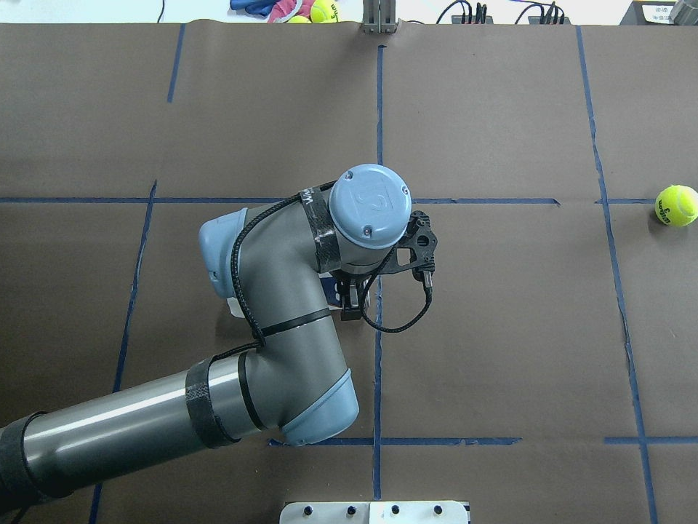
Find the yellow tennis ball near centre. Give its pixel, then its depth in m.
(675, 205), 0.836 m
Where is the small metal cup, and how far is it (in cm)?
(683, 12), 108.0 cm
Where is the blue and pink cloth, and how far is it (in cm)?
(278, 12), 116.6 cm
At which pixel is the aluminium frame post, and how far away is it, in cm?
(379, 16), 99.2 cm
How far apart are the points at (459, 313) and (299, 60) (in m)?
0.591
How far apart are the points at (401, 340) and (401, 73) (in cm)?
52.5
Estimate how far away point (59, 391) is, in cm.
77.4
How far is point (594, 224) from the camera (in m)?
0.886
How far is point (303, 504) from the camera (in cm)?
71.6
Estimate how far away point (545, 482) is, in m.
0.737
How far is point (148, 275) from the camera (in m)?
0.842
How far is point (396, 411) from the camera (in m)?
0.771
